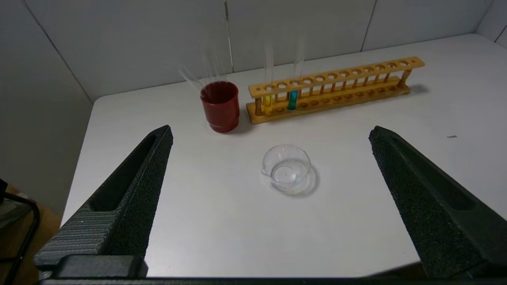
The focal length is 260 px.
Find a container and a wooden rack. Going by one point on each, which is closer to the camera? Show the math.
Container: pixel (287, 168), depth ≈ 50.3 cm
Wooden rack: pixel (344, 84), depth ≈ 60.3 cm
Comparison: 50.3 < 60.3
Closer: container
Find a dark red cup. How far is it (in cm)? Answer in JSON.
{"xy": [220, 105], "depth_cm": 50.9}
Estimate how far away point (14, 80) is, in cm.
62.5
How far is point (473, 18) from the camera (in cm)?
77.3
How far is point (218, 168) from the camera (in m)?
0.51
